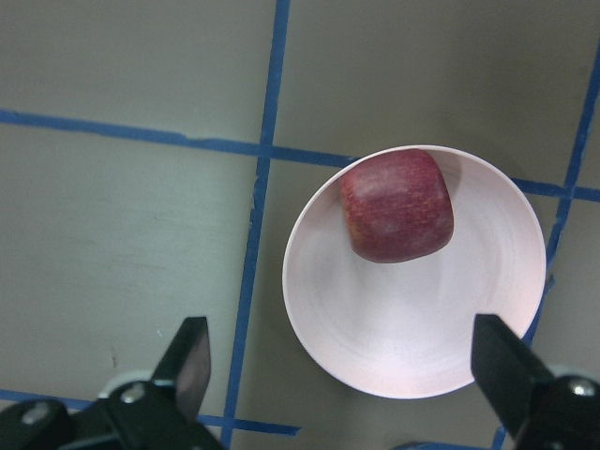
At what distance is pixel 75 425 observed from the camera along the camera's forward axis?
0.322 feet

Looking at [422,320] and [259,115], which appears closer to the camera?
[259,115]

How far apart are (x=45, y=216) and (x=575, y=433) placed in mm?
364

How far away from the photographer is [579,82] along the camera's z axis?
0.325 metres

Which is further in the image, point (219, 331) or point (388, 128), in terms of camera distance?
point (219, 331)

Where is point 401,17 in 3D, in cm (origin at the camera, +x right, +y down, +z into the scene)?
(6.7, -14.8, 31.4)

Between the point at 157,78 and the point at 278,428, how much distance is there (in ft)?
0.995

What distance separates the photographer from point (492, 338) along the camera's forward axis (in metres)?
0.129

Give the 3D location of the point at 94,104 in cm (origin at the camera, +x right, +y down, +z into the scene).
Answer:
(-15.7, -8.8, 32.3)

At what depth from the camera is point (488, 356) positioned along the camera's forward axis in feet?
0.434

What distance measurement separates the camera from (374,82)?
322 mm

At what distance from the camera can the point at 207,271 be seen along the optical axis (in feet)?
1.150

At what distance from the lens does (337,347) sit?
13.78 inches

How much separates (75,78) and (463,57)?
284mm

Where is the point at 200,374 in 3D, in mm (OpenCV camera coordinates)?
(-33, 46, 134)

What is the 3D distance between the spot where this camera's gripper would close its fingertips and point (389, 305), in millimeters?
203

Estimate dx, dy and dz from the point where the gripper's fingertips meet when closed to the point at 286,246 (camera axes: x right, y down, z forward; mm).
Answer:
(-28, -21, 188)

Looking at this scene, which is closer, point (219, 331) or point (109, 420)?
point (109, 420)

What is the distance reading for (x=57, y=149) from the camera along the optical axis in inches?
12.95

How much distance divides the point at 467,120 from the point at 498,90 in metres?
0.031

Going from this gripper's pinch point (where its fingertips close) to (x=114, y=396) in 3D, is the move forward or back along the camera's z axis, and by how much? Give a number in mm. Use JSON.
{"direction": "back", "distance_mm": 61}

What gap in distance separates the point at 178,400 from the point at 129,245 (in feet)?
0.846

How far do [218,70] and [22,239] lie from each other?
0.203 meters

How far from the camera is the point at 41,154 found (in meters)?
0.330

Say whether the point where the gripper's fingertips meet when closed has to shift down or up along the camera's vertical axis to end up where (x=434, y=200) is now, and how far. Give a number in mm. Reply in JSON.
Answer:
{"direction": "up", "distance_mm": 52}
